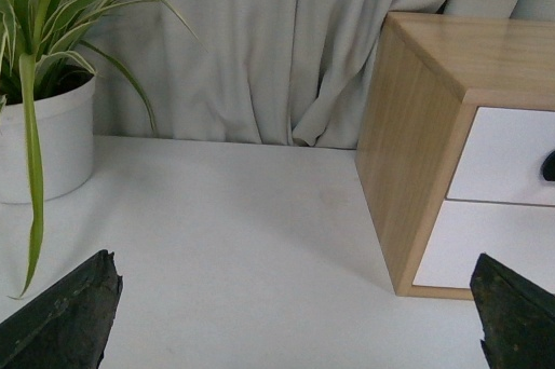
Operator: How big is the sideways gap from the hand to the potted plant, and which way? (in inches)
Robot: Looks like 9.9 in to the left.
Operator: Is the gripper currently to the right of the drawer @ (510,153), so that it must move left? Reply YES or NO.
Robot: NO.
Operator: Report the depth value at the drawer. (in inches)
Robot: The camera is 13.2 in from the drawer.
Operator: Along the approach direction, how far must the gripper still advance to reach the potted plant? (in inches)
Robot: 13.3 in ahead.
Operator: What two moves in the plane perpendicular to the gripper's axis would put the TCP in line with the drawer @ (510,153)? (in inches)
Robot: Move the gripper 7.7 in to the right and 3.0 in down.
